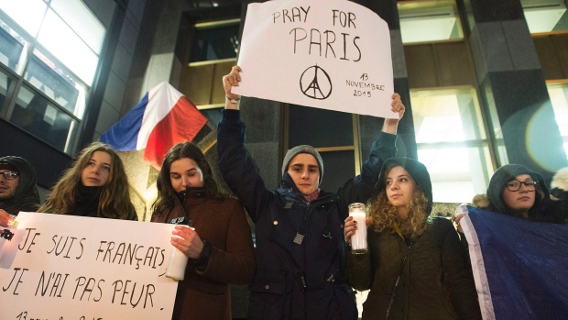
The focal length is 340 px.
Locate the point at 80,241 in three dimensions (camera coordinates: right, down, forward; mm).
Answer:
(-1302, 521, 2141)

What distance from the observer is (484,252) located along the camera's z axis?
213cm

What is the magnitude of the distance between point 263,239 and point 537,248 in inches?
73.7

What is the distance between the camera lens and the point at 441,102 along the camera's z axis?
7.37m

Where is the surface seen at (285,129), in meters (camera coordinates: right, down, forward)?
(0.03, -0.62, 6.84)

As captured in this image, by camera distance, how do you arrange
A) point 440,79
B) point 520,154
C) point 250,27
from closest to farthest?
point 250,27
point 520,154
point 440,79

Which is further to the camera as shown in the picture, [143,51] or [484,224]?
[143,51]

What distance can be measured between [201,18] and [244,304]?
7.62m

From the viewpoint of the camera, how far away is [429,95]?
7.37m

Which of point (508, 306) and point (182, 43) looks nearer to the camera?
point (508, 306)

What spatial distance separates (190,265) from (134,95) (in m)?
7.01

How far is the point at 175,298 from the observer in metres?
2.00

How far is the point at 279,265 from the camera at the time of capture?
2365mm

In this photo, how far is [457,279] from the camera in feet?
6.99

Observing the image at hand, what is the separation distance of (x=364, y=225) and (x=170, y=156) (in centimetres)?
158

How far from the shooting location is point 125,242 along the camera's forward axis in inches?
83.1

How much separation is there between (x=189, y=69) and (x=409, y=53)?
5.30 m

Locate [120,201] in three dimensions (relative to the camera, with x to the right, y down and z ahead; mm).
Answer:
(-1375, 347, 2818)

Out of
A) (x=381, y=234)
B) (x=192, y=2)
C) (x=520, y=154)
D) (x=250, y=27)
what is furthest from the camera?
(x=192, y=2)

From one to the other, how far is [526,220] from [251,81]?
2285 millimetres

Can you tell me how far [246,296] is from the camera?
3.95 metres

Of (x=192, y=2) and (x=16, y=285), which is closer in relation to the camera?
(x=16, y=285)

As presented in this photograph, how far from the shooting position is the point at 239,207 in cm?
255
